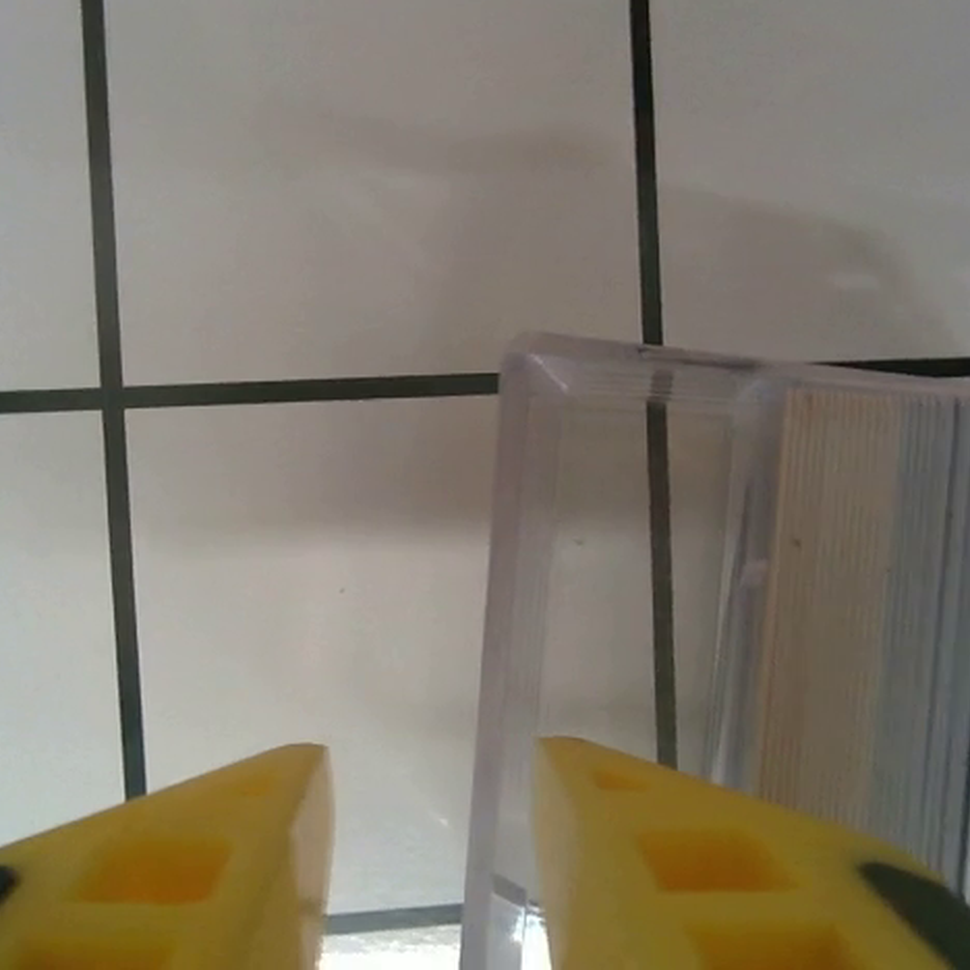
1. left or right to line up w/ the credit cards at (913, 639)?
right
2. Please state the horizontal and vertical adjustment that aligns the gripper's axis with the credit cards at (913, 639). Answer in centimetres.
right by 9.6 cm and down by 2.6 cm
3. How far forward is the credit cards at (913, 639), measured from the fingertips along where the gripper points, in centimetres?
6.1 cm
